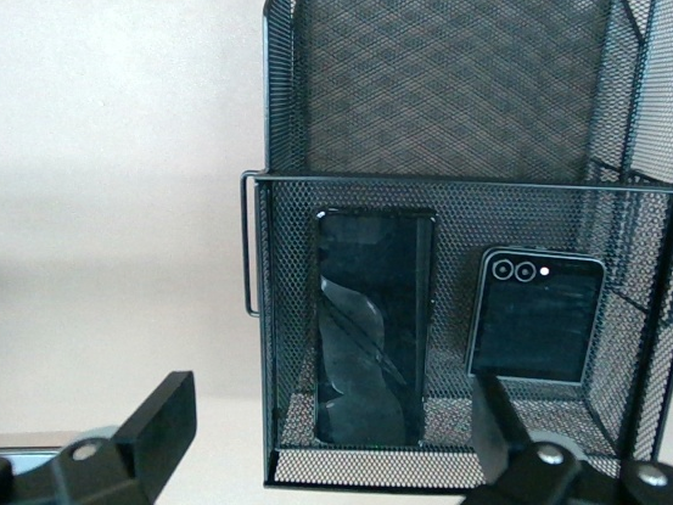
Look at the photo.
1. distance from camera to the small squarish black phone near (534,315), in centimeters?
Its depth is about 27.9 centimeters.
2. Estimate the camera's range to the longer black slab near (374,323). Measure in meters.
Roughly 0.287 meters from the viewpoint.
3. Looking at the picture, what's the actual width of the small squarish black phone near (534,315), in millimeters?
Around 70 millimeters, I'd say.
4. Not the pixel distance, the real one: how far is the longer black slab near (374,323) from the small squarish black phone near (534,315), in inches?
approx 3.8 inches
